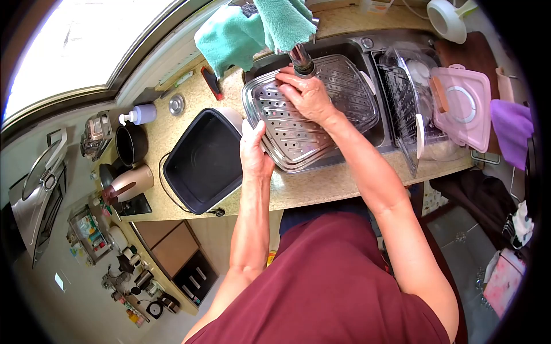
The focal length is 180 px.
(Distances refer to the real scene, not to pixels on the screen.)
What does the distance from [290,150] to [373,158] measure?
0.564 ft

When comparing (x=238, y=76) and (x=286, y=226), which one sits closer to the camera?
(x=238, y=76)

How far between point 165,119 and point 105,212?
1620mm

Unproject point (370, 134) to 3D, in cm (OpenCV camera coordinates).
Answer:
(37.0, -15.8, 55.6)

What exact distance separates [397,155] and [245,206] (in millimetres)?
455

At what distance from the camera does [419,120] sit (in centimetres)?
18.7

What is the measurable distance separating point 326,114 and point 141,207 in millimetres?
2572

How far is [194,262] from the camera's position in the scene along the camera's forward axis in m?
1.929

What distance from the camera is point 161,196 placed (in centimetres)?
80.8

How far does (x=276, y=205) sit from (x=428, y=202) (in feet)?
4.686

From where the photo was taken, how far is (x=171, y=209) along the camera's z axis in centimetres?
81.7

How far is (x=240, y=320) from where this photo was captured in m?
0.192

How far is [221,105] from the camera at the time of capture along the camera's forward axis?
529 millimetres

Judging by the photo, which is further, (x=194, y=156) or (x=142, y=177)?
(x=142, y=177)

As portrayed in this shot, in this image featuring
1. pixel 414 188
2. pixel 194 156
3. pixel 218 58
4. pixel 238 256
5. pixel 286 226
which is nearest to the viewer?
pixel 218 58

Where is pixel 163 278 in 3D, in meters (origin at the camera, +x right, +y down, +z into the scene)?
(-1.177, 1.130, 1.484)

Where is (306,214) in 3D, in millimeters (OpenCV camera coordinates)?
(138, 136, 635)

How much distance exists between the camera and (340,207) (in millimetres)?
568

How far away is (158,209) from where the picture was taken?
0.866 metres

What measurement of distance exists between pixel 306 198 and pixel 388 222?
322mm

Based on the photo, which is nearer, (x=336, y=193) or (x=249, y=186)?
(x=249, y=186)

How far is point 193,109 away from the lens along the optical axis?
22.23 inches

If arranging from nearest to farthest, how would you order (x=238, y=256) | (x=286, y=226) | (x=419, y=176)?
(x=238, y=256) < (x=419, y=176) < (x=286, y=226)
